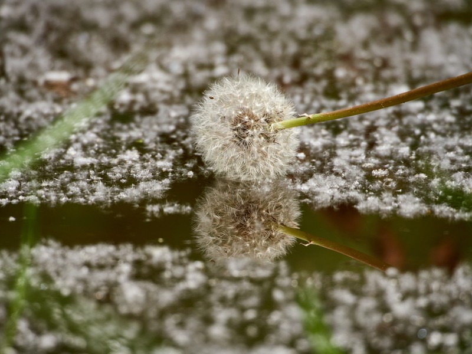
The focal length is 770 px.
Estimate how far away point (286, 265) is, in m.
0.262
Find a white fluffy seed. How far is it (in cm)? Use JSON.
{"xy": [245, 129], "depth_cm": 29.8}
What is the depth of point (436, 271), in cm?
25.9
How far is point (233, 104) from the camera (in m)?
0.301
